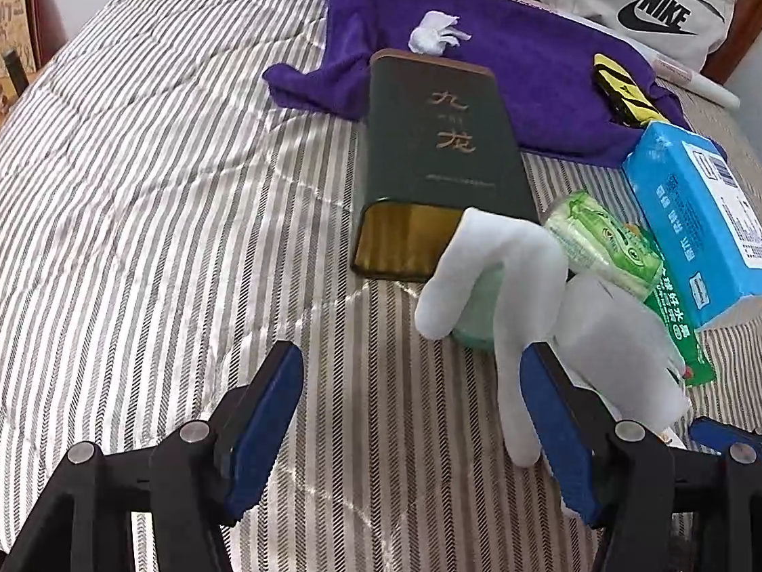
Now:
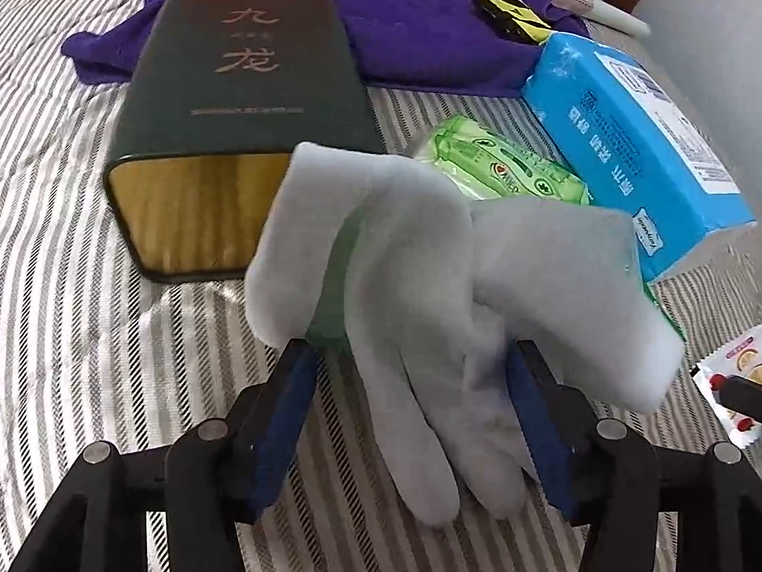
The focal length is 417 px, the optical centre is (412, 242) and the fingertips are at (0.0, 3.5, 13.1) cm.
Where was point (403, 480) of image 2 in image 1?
[511, 431]
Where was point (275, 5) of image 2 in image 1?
[461, 90]
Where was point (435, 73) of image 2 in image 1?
[558, 143]
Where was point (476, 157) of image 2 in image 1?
[594, 222]
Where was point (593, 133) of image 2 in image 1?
[671, 208]
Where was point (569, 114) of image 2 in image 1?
[656, 191]
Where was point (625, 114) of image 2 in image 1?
[697, 198]
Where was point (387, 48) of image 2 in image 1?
[522, 115]
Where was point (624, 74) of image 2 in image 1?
[703, 163]
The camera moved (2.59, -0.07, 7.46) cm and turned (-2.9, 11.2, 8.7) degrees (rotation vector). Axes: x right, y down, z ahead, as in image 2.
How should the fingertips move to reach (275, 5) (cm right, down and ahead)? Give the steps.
In image 1: (461, 90)
Lens distortion: too large to triangulate
Depth ≈ 13.8 cm
Right of the camera ≈ -5.4 cm
Down from the camera ≈ -9.3 cm
Offset = (right, down, depth) - fingertips = (-5.4, -9.3, 13.8) - (0.0, 3.5, 13.1) = (-5.4, -12.8, 0.7) cm
Is that point where the fingertips would close? no
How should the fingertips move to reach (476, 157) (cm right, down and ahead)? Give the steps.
In image 1: (594, 222)
Lens distortion: too large to triangulate
Depth ≈ 15.8 cm
Right of the camera = (x - centre x) × depth / focal length = (476 - 412) × 15.8 / 417 = 2.4 cm
Down from the camera = (y - centre y) × depth / focal length = (157 - 242) × 15.8 / 417 = -3.2 cm
Offset = (right, down, depth) - fingertips = (2.4, -3.2, 15.8) - (0.0, 3.5, 13.1) = (2.4, -6.7, 2.7) cm
Is that point where the fingertips would close? no
